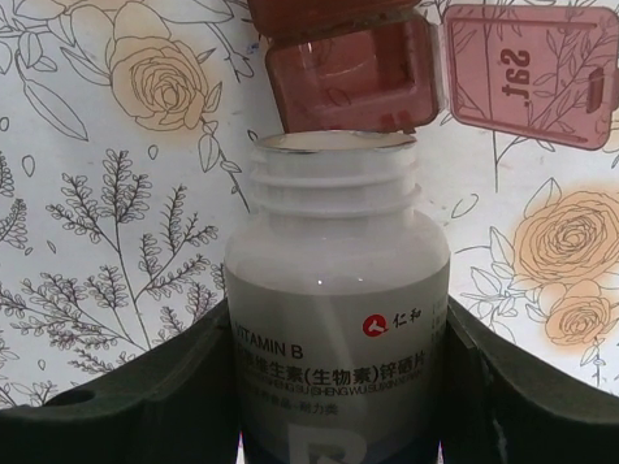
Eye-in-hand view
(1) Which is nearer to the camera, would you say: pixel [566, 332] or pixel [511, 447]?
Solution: Pixel [511, 447].
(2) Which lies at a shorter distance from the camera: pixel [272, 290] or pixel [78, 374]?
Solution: Pixel [272, 290].
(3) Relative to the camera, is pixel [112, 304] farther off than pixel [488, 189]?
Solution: Yes.
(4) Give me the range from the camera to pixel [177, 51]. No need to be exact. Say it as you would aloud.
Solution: One hundred thirty-seven millimetres.
